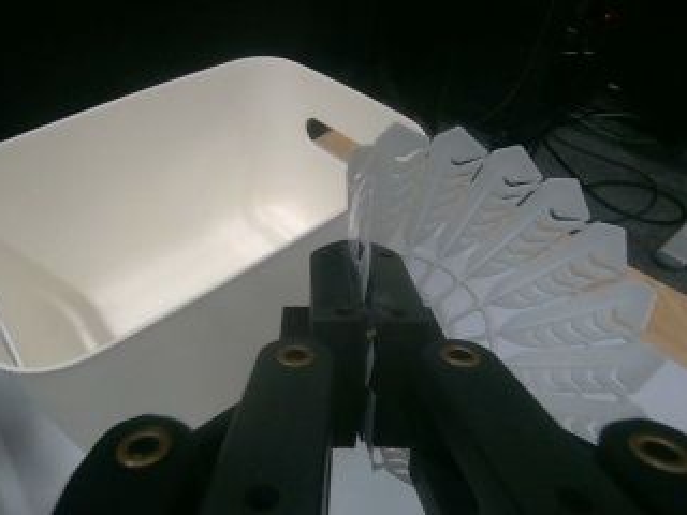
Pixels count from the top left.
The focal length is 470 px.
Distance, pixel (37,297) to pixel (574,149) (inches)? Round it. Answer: 69
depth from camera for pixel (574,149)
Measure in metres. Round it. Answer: 1.68
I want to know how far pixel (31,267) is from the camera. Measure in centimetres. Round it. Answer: 32
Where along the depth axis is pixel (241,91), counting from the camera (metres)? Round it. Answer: 0.37
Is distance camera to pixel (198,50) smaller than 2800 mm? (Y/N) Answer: Y.
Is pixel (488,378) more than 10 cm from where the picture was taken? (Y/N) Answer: N.
